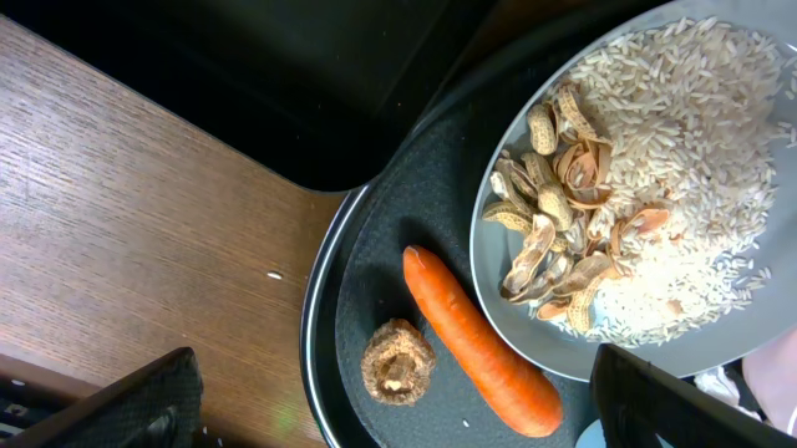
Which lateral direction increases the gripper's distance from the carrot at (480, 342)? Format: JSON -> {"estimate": "left"}
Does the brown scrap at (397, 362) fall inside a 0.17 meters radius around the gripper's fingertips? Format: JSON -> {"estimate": true}
